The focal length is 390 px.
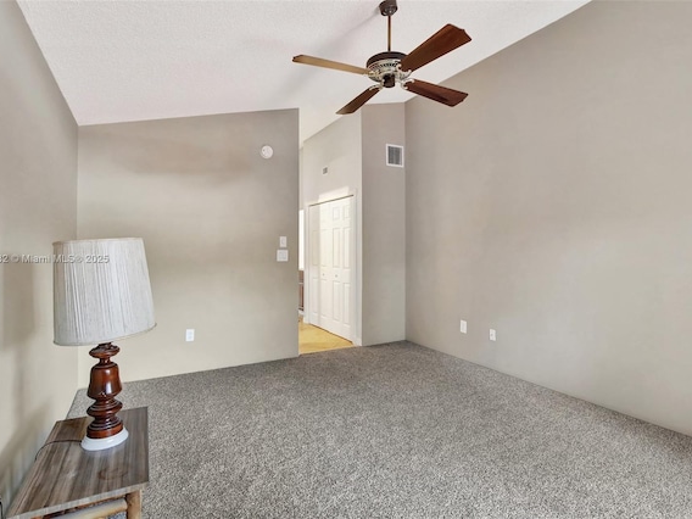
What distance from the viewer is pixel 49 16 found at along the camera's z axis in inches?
73.0

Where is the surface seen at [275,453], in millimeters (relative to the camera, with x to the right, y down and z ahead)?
(-399, 1108, 2209)

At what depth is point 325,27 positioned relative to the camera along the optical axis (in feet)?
7.98

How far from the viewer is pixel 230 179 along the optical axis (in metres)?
3.86

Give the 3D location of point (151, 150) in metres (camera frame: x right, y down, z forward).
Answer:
(-1.78, -1.00, 3.54)

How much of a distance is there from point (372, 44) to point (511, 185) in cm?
173

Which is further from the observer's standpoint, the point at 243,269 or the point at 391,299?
the point at 391,299

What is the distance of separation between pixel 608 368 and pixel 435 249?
200 centimetres

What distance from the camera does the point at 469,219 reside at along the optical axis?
3.95m

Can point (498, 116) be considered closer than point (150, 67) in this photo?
No

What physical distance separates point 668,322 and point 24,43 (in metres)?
3.95

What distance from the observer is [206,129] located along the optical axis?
3751 mm

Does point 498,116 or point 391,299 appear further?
point 391,299

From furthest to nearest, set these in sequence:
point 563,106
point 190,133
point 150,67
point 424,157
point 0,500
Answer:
point 424,157
point 190,133
point 563,106
point 150,67
point 0,500

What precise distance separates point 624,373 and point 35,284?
3.71 meters

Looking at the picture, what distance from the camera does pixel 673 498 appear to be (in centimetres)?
182

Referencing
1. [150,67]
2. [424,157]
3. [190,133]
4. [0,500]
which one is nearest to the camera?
[0,500]

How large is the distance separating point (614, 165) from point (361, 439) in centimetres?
254

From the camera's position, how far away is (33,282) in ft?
6.53

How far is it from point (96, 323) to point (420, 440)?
1875 millimetres

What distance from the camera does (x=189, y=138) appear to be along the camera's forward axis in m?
3.69

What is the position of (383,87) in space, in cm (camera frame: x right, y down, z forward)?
(23, -107, 241)

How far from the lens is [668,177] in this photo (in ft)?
8.13
